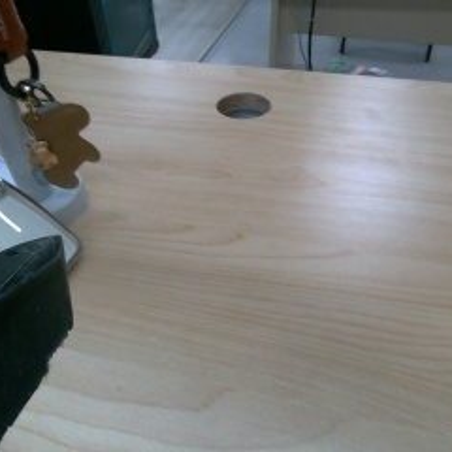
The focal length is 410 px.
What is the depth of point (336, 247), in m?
0.243
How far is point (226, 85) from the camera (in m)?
0.399
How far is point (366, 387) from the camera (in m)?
0.182
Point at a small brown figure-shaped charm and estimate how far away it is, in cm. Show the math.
Position in the image: (55, 123)
Edges: (51, 102), (72, 186)
Span in pixels = sqrt((72 - 51)^2 + (186 - 102)^2) = 87 px
Actual span ≈ 5.3 cm
Distance from the camera = focal length * actual span / span in pixels = 410 * 5.3 / 87 = 25.0 cm
